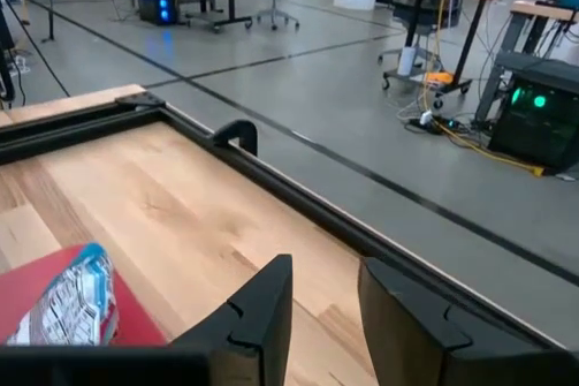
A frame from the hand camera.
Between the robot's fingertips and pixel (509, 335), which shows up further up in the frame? The robot's fingertips are further up in the frame.
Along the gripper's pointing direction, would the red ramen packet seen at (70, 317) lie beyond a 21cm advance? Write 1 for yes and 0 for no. 0
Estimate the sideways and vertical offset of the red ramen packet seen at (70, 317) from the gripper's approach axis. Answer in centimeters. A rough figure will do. Move the gripper 14cm left and 8cm down.
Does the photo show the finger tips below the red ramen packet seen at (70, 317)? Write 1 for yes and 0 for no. 0.
